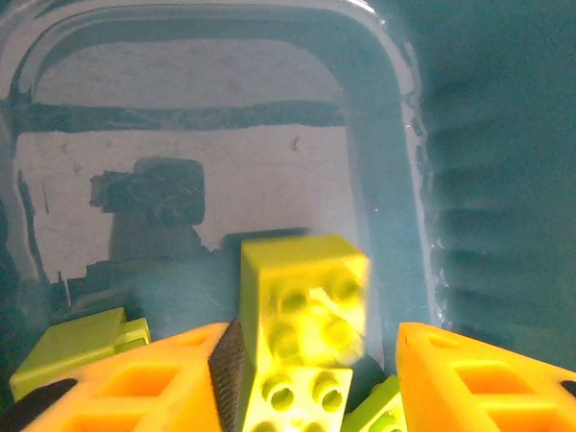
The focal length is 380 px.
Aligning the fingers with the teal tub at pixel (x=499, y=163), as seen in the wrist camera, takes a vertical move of 3.1 cm up.
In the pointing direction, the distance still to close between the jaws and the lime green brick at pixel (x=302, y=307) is 1.4 cm.
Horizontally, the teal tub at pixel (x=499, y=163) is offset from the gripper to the right.
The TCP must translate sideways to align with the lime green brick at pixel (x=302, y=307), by 0.4 cm to the left.
